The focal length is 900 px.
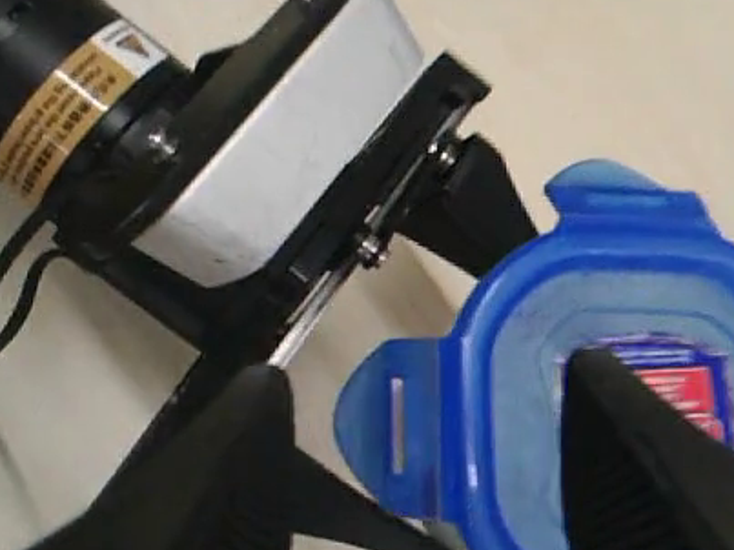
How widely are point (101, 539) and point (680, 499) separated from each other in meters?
0.049

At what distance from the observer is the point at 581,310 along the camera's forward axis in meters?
0.176

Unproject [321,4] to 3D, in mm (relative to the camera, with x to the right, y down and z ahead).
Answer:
(-9, -53, 174)

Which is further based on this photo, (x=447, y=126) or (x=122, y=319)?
(x=122, y=319)

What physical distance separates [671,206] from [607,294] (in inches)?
1.04

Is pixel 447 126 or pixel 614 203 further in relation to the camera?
pixel 447 126

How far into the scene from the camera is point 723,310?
0.592 ft

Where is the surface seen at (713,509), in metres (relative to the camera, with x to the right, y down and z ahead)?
(0.029, 0.020, 0.077)

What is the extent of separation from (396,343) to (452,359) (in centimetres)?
1.8

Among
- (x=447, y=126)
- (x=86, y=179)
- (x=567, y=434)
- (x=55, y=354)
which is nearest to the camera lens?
(x=567, y=434)

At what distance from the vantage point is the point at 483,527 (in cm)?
15.7

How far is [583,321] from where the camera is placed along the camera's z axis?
176 millimetres

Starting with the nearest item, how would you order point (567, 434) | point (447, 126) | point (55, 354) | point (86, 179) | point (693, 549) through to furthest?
point (693, 549) → point (567, 434) → point (86, 179) → point (447, 126) → point (55, 354)

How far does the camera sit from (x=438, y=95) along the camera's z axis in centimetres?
22.9

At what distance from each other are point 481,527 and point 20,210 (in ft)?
0.828

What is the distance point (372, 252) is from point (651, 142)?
0.224 metres

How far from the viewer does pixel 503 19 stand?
39.8 centimetres

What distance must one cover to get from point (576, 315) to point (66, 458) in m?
0.218

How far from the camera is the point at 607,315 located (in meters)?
0.177

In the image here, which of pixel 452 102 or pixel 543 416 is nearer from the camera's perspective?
pixel 543 416

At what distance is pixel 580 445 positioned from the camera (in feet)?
0.354

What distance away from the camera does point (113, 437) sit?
1.086 ft

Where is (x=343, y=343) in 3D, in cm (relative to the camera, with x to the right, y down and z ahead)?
(-0.9, 2.6, 35.1)
